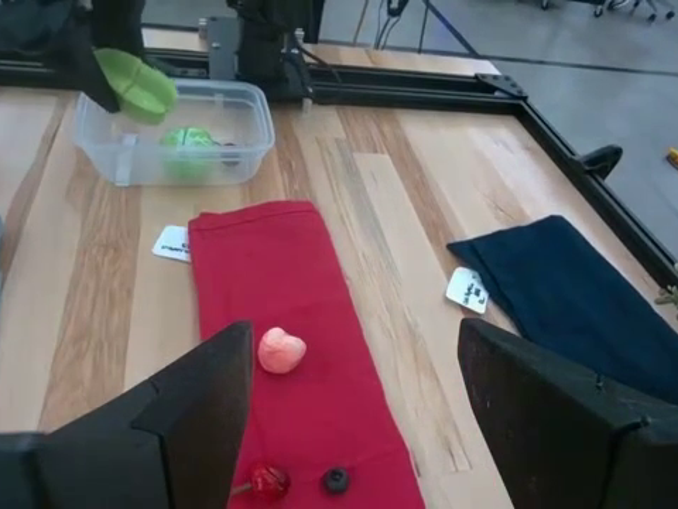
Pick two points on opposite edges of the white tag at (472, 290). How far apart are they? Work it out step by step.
Actual size ≈ 3.5 cm
Endpoints: (451, 280), (488, 298)
Apparent size = √((488 − 451)² + (298 − 280)²) = 41 px
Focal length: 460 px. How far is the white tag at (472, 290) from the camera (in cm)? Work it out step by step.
Depth = focal length × actual size ÷ apparent size = 460 × 3.5 ÷ 41 = 39.3 cm
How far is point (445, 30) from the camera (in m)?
3.397
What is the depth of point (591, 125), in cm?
268.5
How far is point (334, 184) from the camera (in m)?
0.478
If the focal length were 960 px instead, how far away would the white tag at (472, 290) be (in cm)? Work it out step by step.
Depth = focal length × actual size ÷ apparent size = 960 × 3.5 ÷ 41 = 82.0 cm
